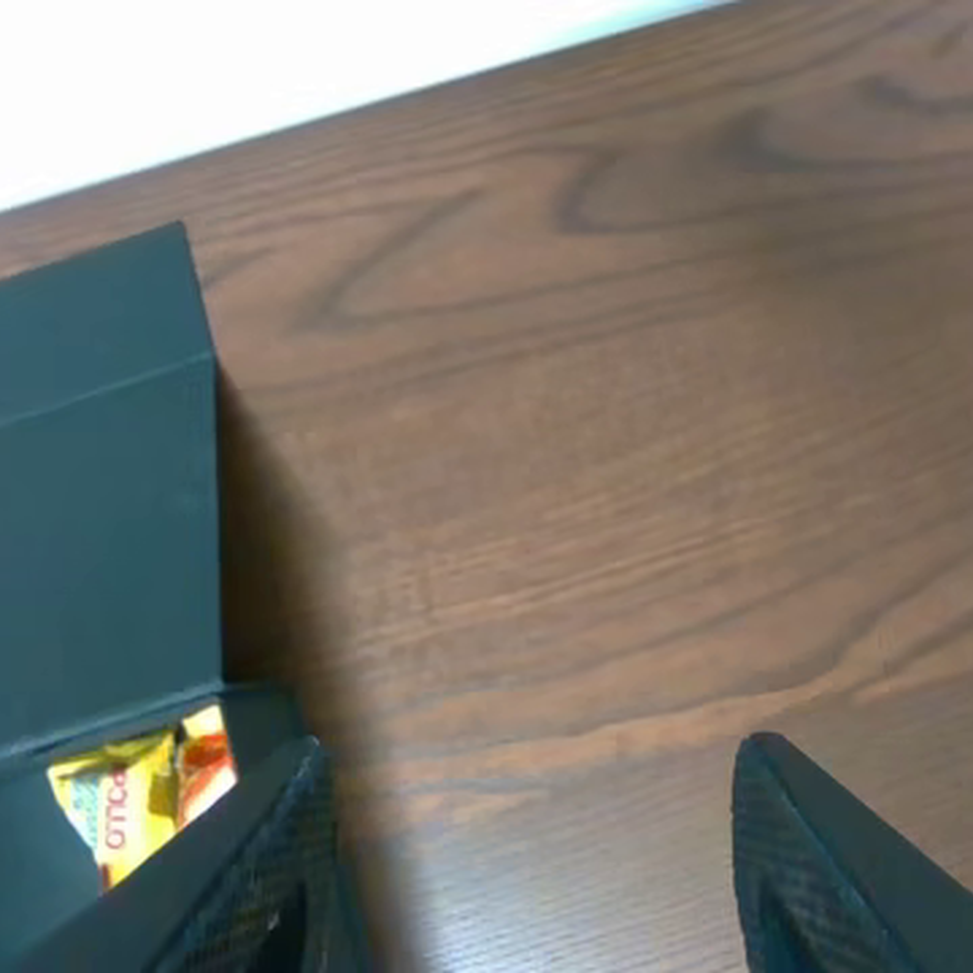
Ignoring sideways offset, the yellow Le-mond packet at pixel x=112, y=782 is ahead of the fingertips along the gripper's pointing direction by 20.4 centimetres.
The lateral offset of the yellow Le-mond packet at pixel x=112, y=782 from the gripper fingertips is 17.1 centimetres to the left.
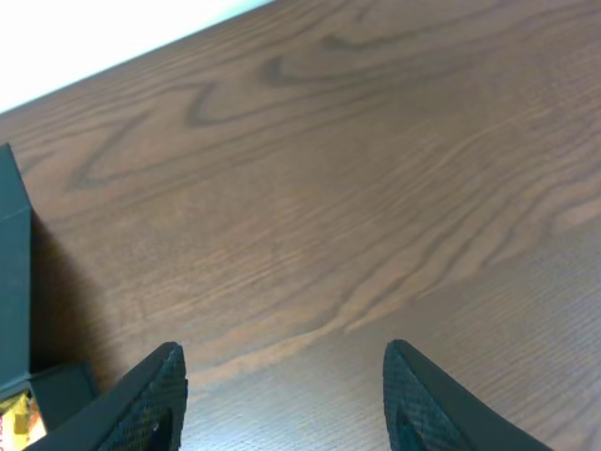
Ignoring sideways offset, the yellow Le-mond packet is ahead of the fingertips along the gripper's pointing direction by 16.9 centimetres.
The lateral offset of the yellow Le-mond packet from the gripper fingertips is 24.1 centimetres to the left.
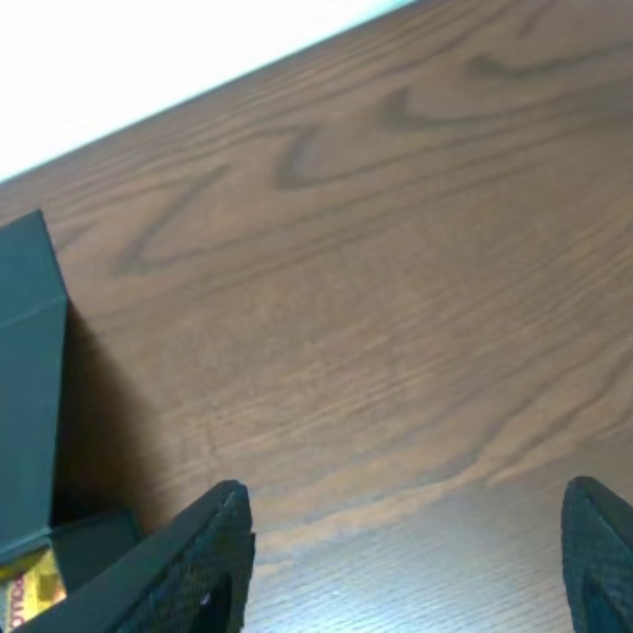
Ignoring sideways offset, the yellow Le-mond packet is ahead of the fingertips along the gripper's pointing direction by 18.8 centimetres.
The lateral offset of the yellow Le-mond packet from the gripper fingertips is 24.6 centimetres to the left.
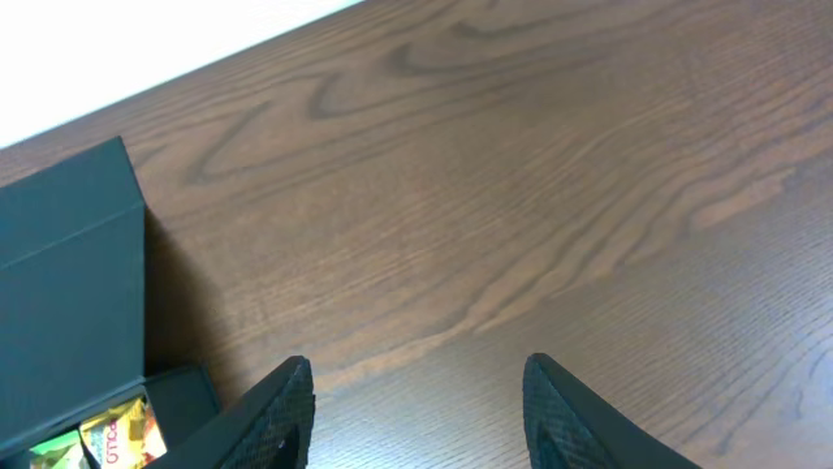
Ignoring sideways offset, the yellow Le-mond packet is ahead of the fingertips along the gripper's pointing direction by 17.2 centimetres.
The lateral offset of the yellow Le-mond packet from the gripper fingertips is 24.7 centimetres to the left.
